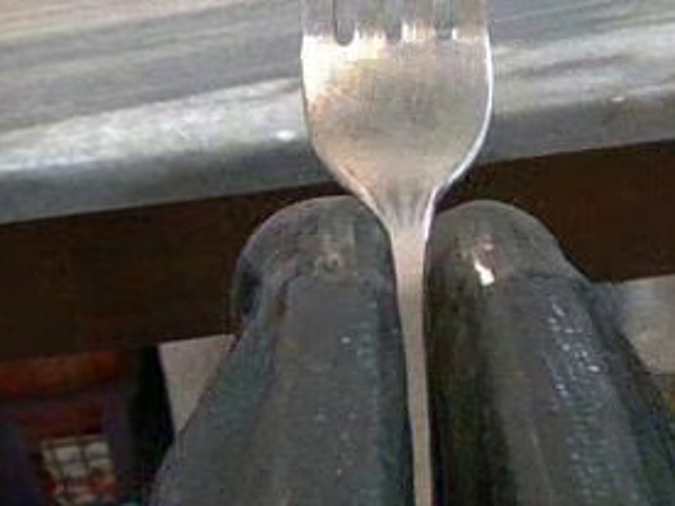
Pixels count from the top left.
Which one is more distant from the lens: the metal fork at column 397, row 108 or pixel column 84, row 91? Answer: pixel column 84, row 91
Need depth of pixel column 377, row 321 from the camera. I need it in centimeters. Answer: about 7.6 centimeters
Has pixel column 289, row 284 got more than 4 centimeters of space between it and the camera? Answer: yes
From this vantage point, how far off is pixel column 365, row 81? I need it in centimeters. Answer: about 12.1 centimeters
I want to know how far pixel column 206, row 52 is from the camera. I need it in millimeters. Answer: about 281 millimeters
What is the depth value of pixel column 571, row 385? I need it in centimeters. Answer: about 6.7 centimeters
